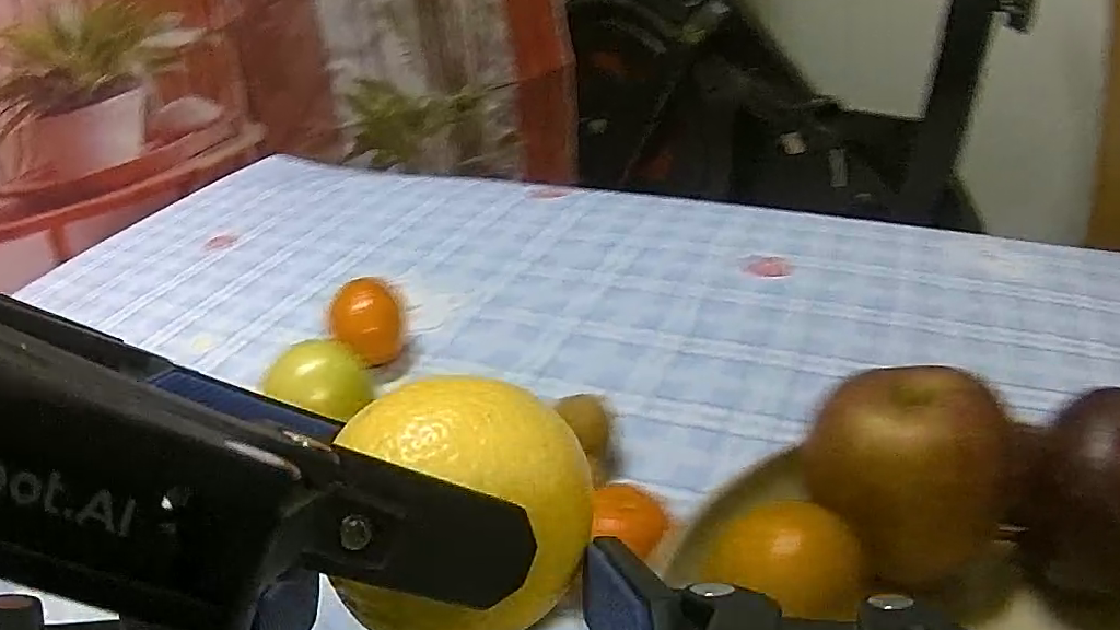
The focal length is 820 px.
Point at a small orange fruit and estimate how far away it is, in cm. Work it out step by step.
Pixel: (363, 317)
Opposite edges: (337, 292), (402, 343)
Size in the image = sqrt((402 - 337)^2 + (343 - 292)^2) = 83 px
Actual size: about 3.7 cm
Depth = focal length * actual size / size in the image = 820 * 3.7 / 83 = 36.6 cm
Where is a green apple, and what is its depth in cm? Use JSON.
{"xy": [321, 376], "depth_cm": 29.1}
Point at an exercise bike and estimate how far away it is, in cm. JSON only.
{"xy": [691, 101], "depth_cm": 116.2}
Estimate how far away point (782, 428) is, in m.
0.29
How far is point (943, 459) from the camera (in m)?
0.17
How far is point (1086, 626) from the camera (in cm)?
16.9
